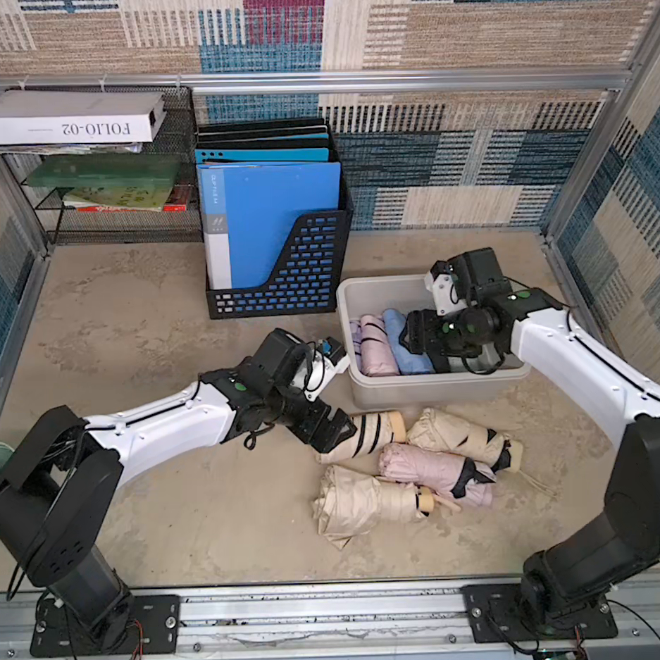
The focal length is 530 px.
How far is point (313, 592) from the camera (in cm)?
78.5
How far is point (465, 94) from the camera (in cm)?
101.4
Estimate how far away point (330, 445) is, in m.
0.757
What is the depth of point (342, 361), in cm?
79.6
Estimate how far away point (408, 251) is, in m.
1.213
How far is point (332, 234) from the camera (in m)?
0.926
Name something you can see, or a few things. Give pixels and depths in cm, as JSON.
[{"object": "beige umbrella front", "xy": [347, 503], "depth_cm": 79.6}, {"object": "red book", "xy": [178, 200], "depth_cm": 102.5}, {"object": "pink umbrella black strap", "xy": [466, 482], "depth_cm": 82.3}, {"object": "black wire shelf", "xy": [84, 194], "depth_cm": 102.6}, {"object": "black mesh file holder", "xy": [311, 278], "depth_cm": 100.7}, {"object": "white folio box", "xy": [144, 113], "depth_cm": 80.9}]
